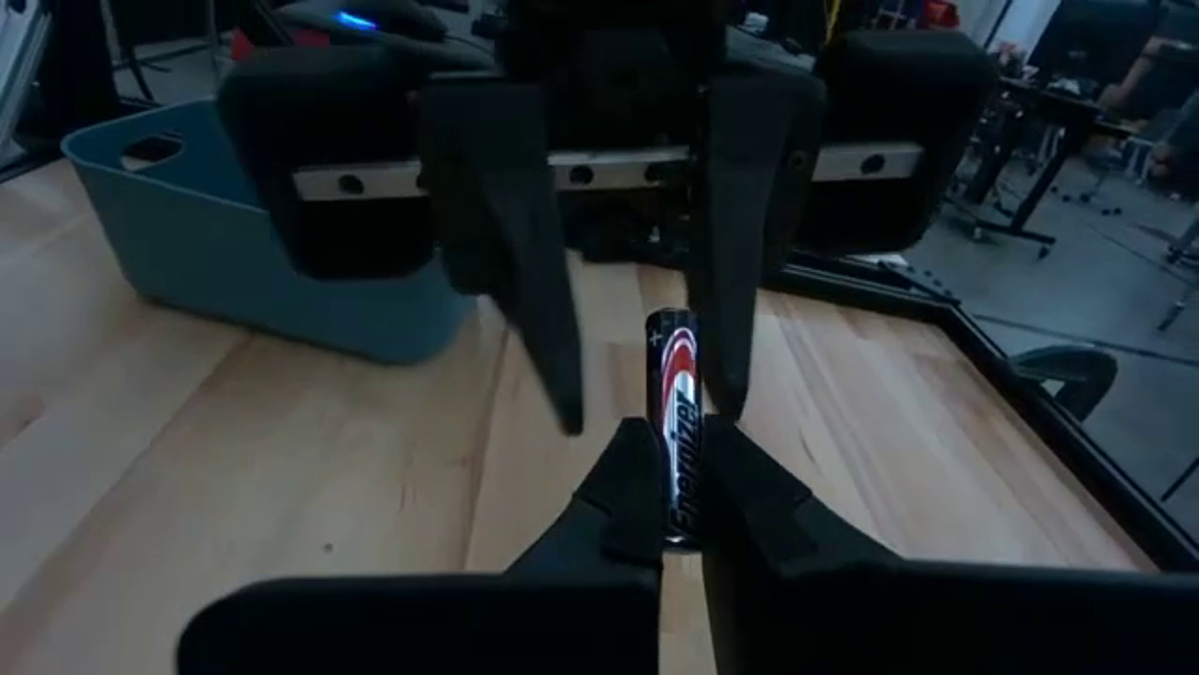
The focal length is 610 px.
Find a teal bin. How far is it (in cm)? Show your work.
Position in the image: (190, 233)
Opposite edges: (80, 131), (409, 361)
Size in the image = √((409 - 80)² + (361 - 131)²) = 401 px
Real size ≈ 19.3 cm
Depth = focal length × real size / size in the image = 610 × 19.3 / 401 = 29.4 cm
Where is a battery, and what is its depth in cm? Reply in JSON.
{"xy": [671, 330], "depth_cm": 11.3}
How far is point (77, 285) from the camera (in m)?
0.324
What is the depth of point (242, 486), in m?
0.247
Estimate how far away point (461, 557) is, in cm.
24.5
